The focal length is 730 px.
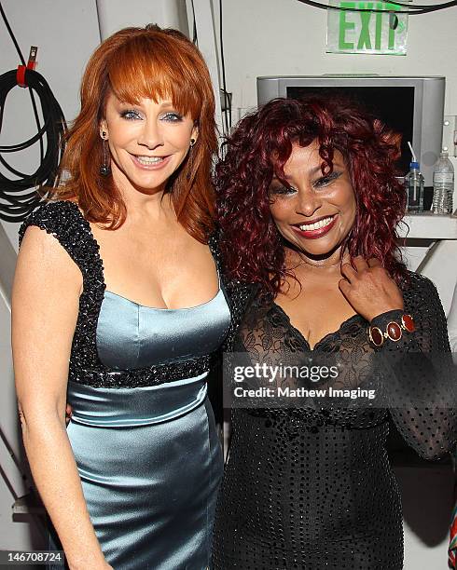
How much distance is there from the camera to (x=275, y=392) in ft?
5.33

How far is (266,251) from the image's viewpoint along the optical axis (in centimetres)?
176

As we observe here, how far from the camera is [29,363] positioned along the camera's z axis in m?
1.43

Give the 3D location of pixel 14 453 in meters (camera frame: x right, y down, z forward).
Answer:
(-0.88, 0.70, 3.03)

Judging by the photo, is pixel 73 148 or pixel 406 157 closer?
pixel 73 148

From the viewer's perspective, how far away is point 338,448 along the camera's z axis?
1587 mm

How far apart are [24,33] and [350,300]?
2.25 meters

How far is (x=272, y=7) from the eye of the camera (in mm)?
3076

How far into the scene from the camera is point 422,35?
3029 mm

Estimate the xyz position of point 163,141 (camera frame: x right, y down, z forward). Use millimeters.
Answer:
(-135, -299, 1521)

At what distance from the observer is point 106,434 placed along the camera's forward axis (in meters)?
1.62

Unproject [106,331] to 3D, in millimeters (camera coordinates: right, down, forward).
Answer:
(-252, 96, 1519)

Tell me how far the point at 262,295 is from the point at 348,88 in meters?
1.36

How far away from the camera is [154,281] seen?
1619 mm

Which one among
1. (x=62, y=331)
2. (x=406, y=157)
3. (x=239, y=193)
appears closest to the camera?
(x=62, y=331)

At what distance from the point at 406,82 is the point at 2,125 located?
69.2 inches

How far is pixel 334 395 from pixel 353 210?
420mm

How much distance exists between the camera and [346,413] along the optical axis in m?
1.58

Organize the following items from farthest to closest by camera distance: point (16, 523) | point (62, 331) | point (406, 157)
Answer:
point (16, 523)
point (406, 157)
point (62, 331)

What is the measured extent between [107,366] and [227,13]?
2.05m

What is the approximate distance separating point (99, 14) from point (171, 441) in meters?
1.59

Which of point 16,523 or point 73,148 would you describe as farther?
point 16,523
